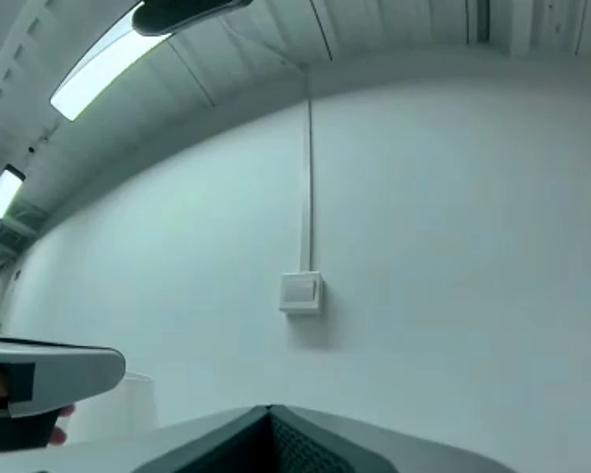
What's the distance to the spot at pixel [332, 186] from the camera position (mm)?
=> 650 mm
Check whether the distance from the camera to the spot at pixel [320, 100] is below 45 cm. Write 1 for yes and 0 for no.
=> 0
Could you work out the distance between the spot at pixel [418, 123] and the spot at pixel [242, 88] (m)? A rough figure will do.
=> 1.06 m
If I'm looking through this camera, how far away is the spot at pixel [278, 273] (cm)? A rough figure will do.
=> 56 cm
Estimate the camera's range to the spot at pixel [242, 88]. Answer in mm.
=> 1328 mm
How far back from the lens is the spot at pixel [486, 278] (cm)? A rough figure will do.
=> 40 cm
